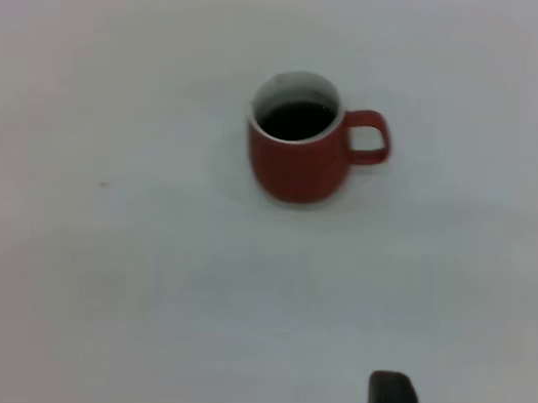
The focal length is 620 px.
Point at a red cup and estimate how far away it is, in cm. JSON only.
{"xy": [300, 151], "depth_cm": 49.7}
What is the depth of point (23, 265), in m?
0.543
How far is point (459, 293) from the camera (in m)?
0.513
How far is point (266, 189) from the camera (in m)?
0.557
